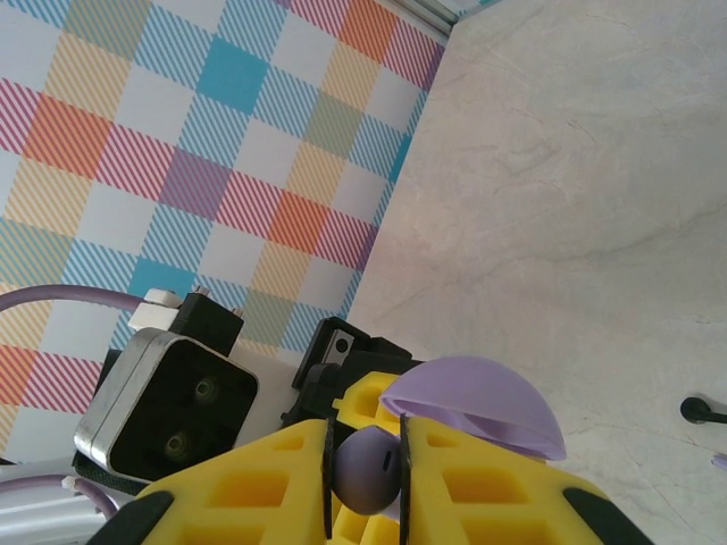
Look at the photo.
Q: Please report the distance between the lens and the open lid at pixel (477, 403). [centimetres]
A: About 10.3 centimetres.
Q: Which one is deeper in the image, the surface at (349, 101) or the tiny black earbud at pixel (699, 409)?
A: The surface at (349, 101).
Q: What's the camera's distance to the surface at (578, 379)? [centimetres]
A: About 36.6 centimetres.
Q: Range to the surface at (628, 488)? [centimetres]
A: About 31.0 centimetres.
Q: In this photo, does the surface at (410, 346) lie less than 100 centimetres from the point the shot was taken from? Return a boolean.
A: True
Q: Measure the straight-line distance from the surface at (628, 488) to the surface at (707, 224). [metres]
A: About 0.196 metres.
